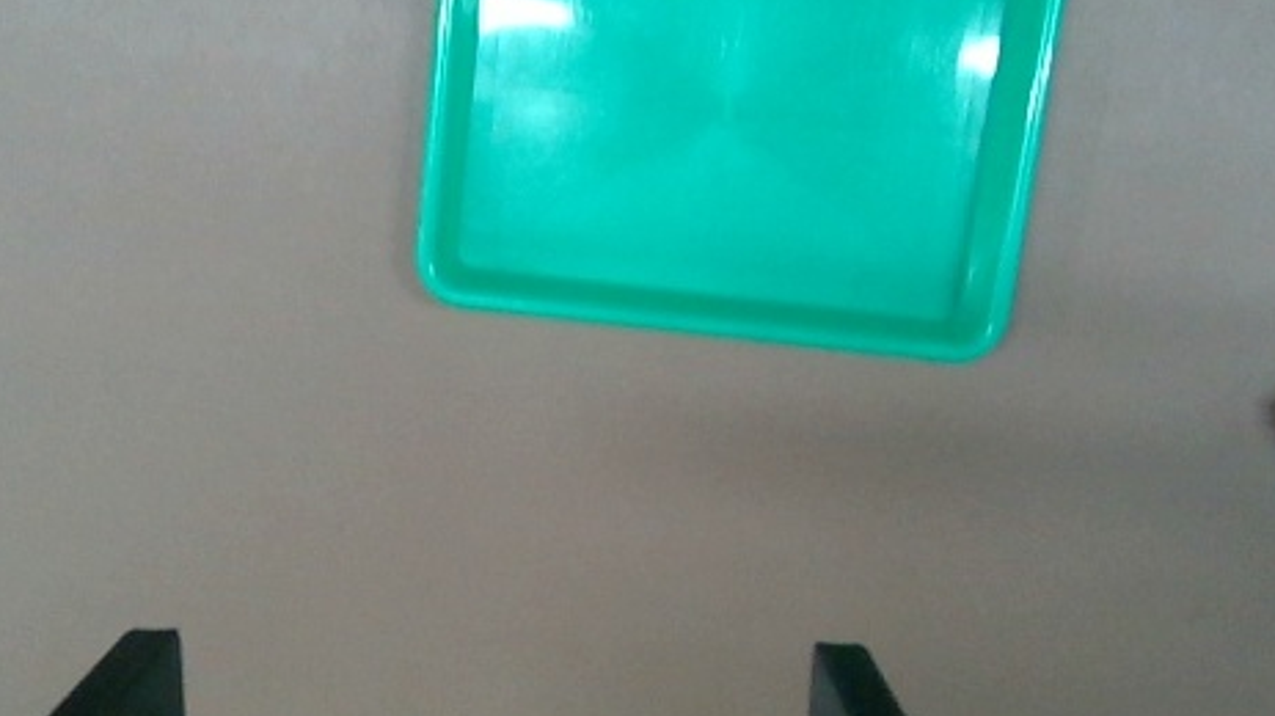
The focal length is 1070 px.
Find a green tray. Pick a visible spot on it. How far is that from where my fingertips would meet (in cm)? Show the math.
Where the fingertips would meet: at (498, 704), depth ~ 16.4 cm
Green tray: at (747, 106), depth ~ 61.2 cm
Forward = object depth - fingertip depth = 61.2 - 16.4 = 44.8 cm
Right of the fingertips ~ 11.5 cm
Down from the fingertips ~ -17.4 cm
Total distance = sqrt(forward**2 + right**2 + down**2) = sqrt(44.8**2 + 11.5**2 + (-17.4)**2) = 49.4 cm
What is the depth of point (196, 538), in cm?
67.3
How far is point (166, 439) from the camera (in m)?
0.662
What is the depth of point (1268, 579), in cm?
64.9
